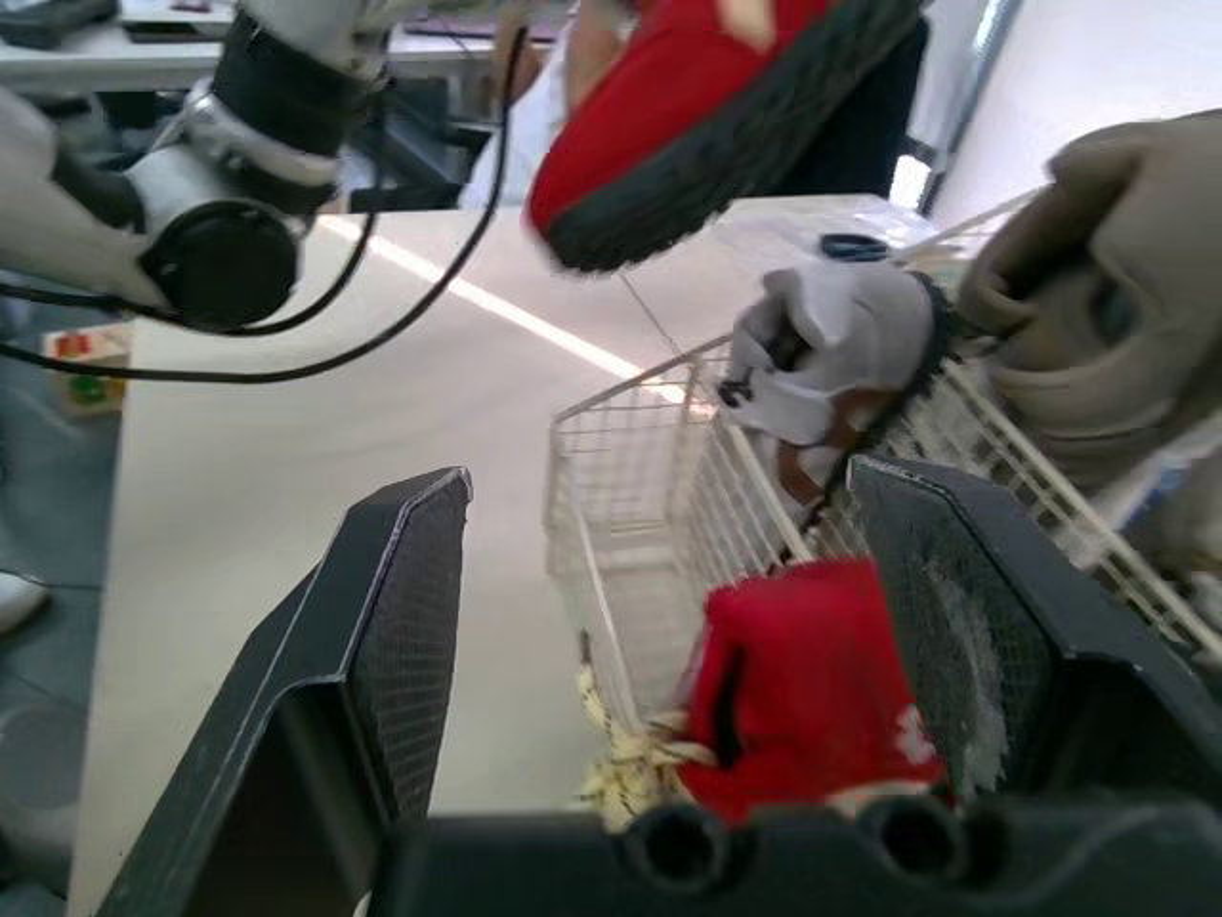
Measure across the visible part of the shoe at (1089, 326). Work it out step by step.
Real size: about 10.7 cm
Opposite edges: (1089, 136), (1089, 490)
Size in the image = 490 - 136 = 354 px
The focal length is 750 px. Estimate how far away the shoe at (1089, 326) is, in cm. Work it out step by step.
Distance from the camera = focal length * real size / size in the image = 750 * 10.7 / 354 = 22.7 cm
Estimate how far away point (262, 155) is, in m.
0.312
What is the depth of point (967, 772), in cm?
7.2
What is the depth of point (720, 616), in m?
0.188
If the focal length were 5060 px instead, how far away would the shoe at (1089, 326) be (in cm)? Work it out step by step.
Distance from the camera = focal length * real size / size in the image = 5060 * 10.7 / 354 = 152.9 cm
